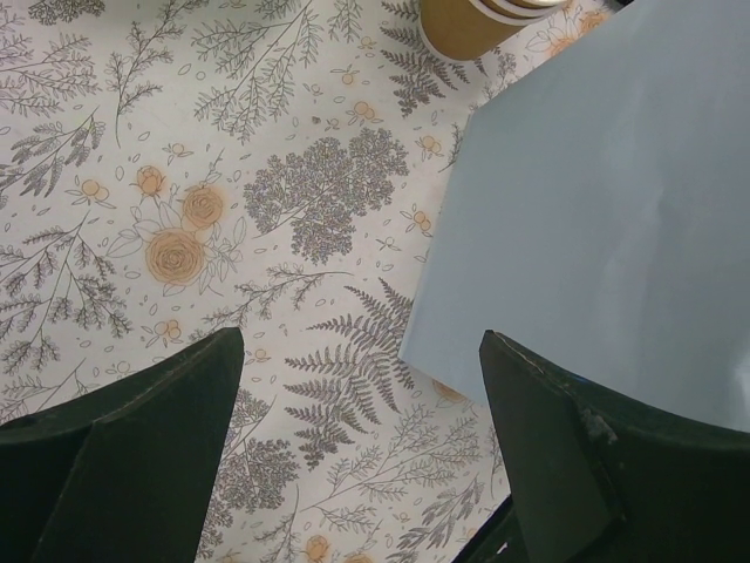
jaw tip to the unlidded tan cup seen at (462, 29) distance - 262 mm
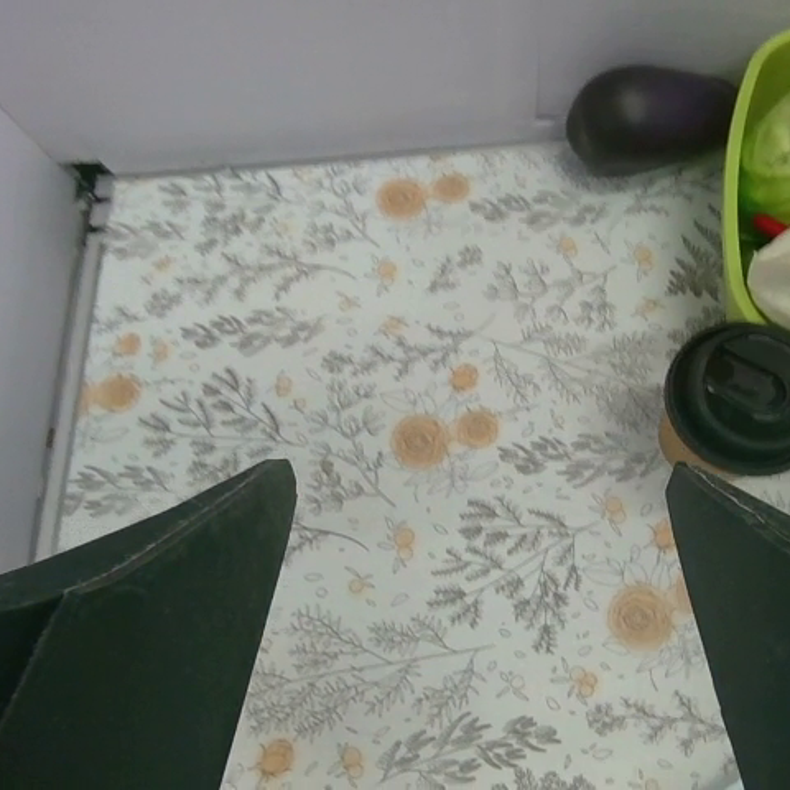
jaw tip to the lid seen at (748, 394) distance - 238 mm
